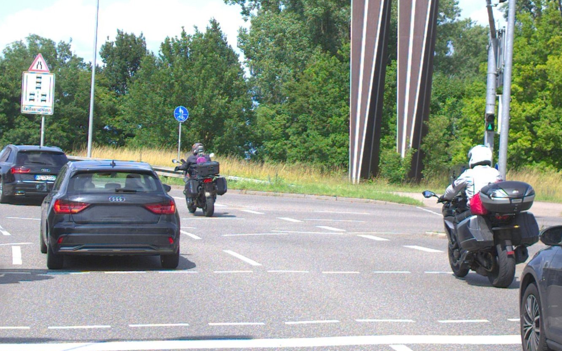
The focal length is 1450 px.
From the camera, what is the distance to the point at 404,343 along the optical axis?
1183 centimetres

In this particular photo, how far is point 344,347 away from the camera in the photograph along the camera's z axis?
11.7 metres

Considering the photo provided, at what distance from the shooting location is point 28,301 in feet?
49.4

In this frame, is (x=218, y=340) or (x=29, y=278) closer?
(x=218, y=340)

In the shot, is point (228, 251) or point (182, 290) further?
point (228, 251)

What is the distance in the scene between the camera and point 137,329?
41.8 ft

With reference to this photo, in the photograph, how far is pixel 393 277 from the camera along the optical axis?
18.5 metres

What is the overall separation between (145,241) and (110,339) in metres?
5.89

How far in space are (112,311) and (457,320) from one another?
3.35 meters

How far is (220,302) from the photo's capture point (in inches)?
593

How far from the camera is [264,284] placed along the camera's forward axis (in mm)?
16993

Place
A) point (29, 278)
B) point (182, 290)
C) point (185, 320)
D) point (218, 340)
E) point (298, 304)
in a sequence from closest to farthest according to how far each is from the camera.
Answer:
point (218, 340)
point (185, 320)
point (298, 304)
point (182, 290)
point (29, 278)

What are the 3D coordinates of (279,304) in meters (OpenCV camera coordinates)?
(-0.01, 1.31, 14.78)

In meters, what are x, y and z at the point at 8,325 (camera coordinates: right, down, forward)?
(-2.47, 1.36, 13.08)

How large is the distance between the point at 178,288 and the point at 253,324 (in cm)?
346

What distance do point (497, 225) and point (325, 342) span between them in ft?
16.4

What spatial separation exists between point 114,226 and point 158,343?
616 cm

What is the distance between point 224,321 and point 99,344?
1.95 metres

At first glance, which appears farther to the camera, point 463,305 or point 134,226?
point 134,226

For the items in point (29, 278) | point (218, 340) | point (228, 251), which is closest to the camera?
point (218, 340)

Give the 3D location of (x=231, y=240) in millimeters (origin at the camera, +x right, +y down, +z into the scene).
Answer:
(-864, 1128, 25075)

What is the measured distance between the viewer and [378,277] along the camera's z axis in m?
18.3

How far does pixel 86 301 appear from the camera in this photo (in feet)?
49.5
